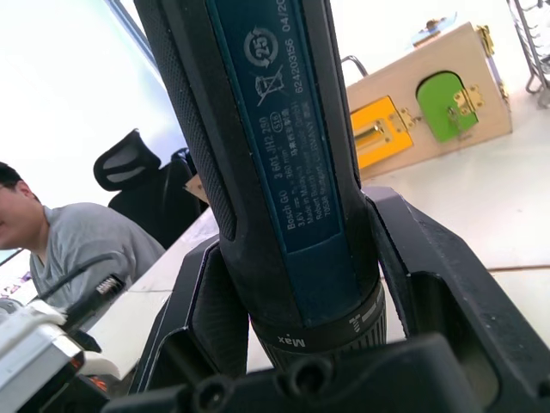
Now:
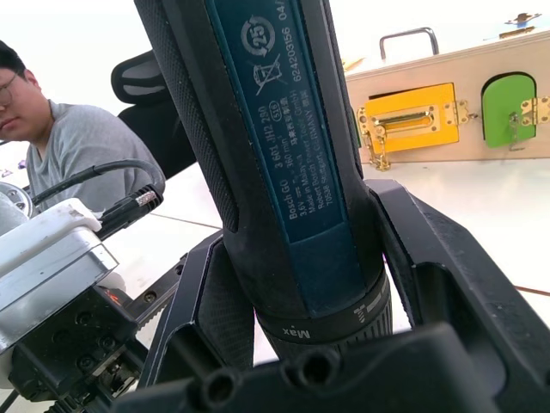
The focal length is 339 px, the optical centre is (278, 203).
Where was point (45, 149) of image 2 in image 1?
[45, 254]
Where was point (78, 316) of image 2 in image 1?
[65, 407]
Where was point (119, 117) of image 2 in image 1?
[109, 207]
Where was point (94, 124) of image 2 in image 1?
[87, 219]
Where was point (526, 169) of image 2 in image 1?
[482, 152]
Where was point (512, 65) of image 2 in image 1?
[433, 67]
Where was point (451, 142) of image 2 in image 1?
[407, 147]
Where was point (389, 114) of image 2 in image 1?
hidden
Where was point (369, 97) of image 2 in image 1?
hidden
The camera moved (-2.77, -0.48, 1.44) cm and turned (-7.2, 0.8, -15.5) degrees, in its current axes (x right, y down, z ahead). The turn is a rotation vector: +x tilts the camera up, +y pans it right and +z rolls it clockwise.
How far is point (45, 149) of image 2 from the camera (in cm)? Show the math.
In image 1: (45, 254)
Lens distortion: too large to triangulate
Depth ~ 86.2 cm
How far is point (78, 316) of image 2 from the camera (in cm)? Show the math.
In image 1: (65, 407)
Lens distortion: too large to triangulate
Depth ~ 12.4 cm
